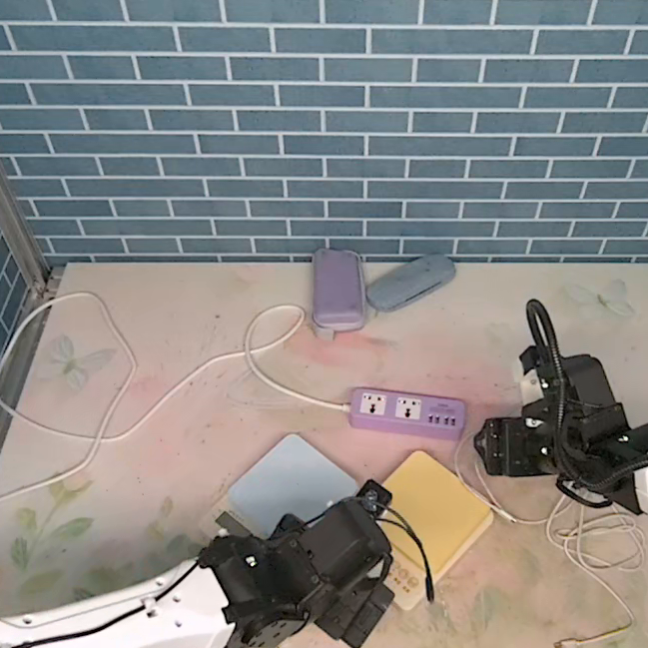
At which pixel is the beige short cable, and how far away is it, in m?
(622, 629), 0.860 m
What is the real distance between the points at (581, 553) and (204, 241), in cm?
75.5
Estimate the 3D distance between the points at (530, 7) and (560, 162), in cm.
25.4
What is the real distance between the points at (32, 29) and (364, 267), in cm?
59.0
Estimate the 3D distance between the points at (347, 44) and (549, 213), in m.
0.43
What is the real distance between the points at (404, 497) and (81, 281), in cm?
66.8
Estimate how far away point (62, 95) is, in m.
1.02
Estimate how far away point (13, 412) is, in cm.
105.4
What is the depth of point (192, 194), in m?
1.15
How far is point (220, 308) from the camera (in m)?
1.19
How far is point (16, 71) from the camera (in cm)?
99.2
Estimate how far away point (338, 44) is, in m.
0.96
